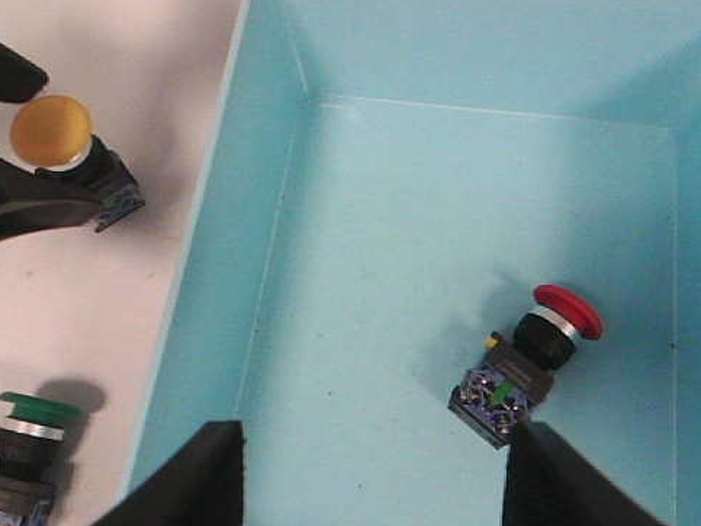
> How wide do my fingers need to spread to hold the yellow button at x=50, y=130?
37 mm.
